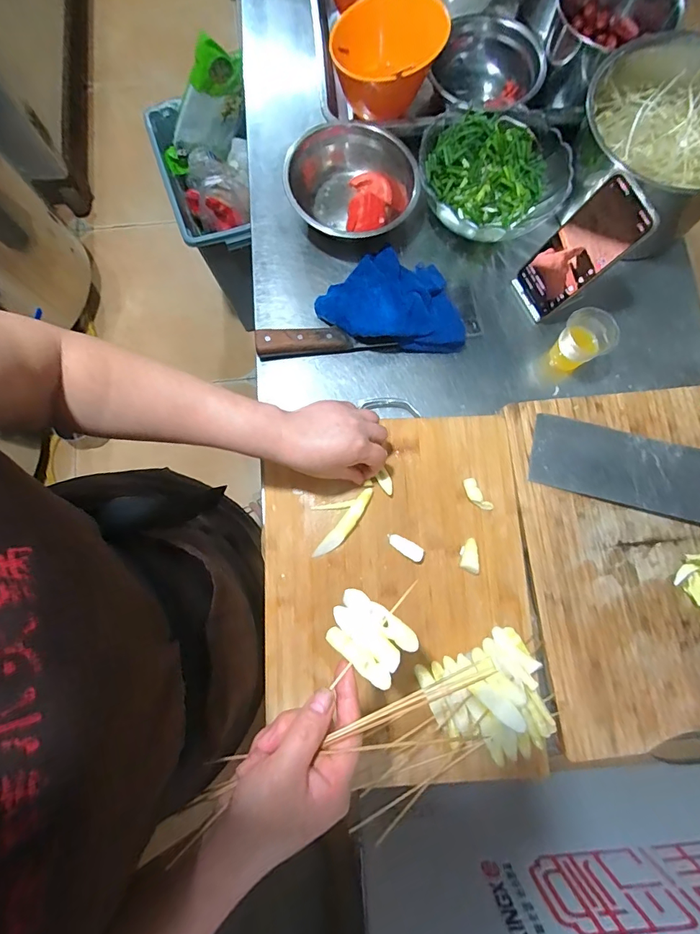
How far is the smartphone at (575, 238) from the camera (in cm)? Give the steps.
Edge pixels: (523, 306), (640, 191)
Physical size across the view ≈ 19.4 cm
Apparent size = √((640 − 523)² + (306 − 191)²) = 164 px
Focal length ≈ 420 px
Depth = focal length × physical size ÷ apparent size = 420 × 19.4 ÷ 164 = 49.7 cm
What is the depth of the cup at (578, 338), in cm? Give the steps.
Edge pixels: (546, 365), (616, 322)
Physical size across the view ≈ 10.1 cm
Apparent size = √((616 − 546)² + (365 − 322)²) = 82 px
Depth = focal length × physical size ÷ apparent size = 420 × 10.1 ÷ 82 = 51.7 cm
